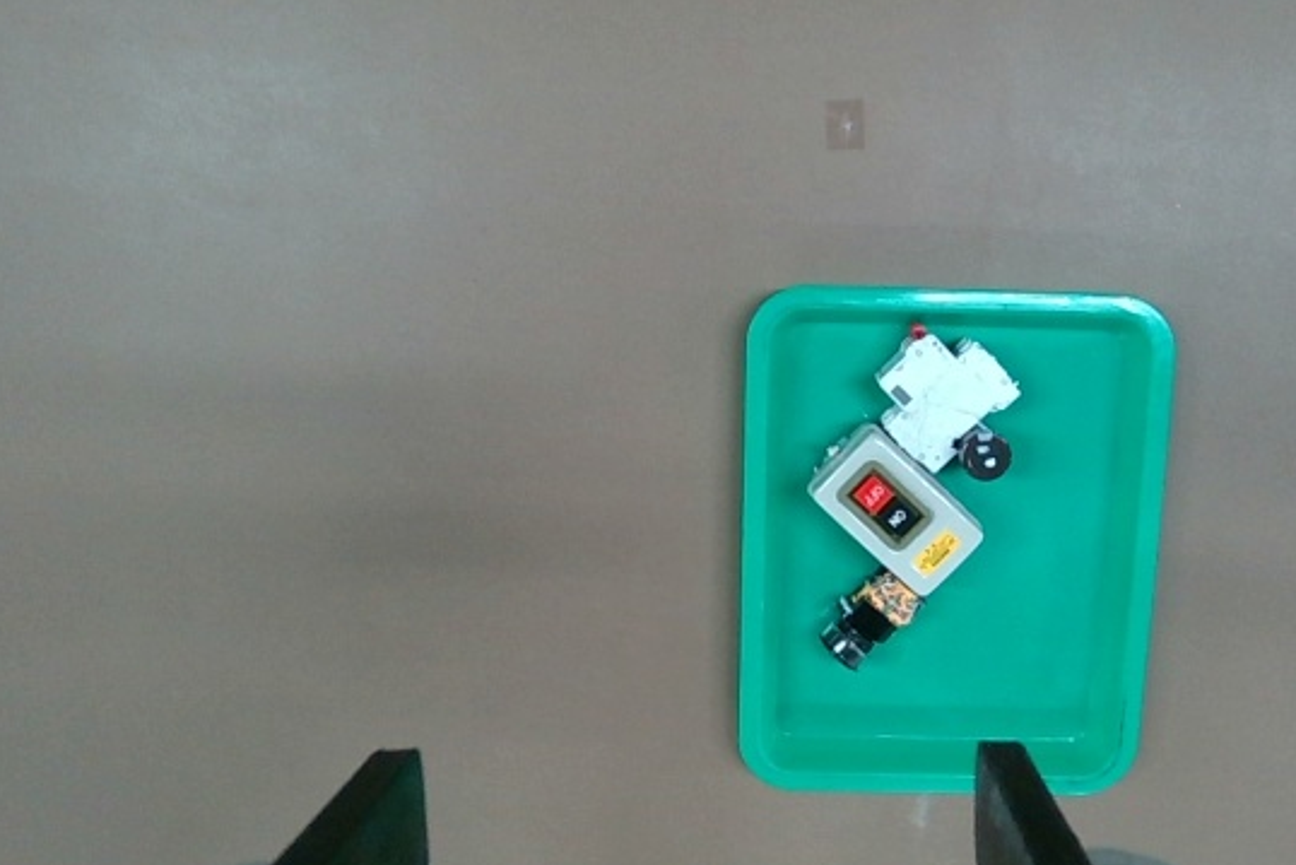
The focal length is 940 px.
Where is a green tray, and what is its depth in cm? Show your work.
Location: (1027, 651)
Edges: (946, 788), (962, 292)
Apparent size = sqrt((962 - 946)^2 + (788 - 292)^2) = 496 px
Real size: about 32.6 cm
Distance = focal length * real size / apparent size = 940 * 32.6 / 496 = 61.8 cm
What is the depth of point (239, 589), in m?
0.62
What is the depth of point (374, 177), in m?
0.58
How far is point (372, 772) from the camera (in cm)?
14.0
